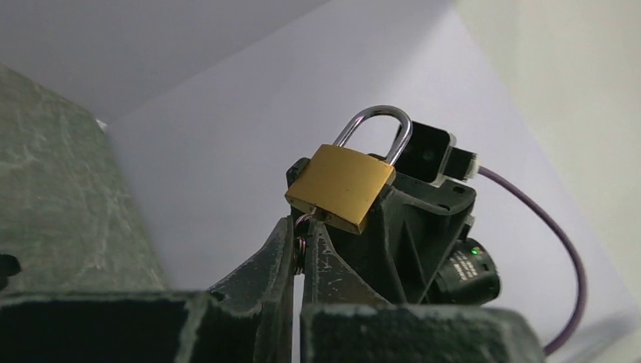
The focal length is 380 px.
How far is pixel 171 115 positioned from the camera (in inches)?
35.83

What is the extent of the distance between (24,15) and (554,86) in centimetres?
108.0

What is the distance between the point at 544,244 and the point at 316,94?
0.62m

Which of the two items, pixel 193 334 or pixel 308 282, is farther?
pixel 308 282

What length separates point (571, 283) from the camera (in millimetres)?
820

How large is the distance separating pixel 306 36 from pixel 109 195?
569 millimetres

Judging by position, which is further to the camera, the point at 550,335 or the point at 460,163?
the point at 550,335

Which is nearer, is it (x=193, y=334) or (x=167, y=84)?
(x=193, y=334)

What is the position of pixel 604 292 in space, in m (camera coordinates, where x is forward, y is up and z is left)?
(0.825, -0.246, -0.628)

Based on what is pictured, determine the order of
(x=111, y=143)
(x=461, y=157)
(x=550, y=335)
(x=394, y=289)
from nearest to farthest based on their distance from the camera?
(x=394, y=289), (x=461, y=157), (x=550, y=335), (x=111, y=143)

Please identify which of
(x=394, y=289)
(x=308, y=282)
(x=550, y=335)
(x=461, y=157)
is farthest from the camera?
(x=550, y=335)

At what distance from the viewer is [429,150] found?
11.07 inches

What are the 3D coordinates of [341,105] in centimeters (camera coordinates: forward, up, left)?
(88.3, 17.7, -4.8)

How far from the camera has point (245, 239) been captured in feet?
2.75

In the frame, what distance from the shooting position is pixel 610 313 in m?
0.82

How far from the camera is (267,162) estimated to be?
34.14 inches

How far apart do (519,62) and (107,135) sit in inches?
40.24

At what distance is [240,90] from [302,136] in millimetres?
192

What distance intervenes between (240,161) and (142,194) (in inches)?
9.55

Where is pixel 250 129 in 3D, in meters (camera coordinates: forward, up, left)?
(0.886, 0.123, 0.163)

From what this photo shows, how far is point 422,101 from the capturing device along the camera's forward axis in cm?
88.3

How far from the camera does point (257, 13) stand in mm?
842

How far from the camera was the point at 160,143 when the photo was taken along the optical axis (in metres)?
0.90
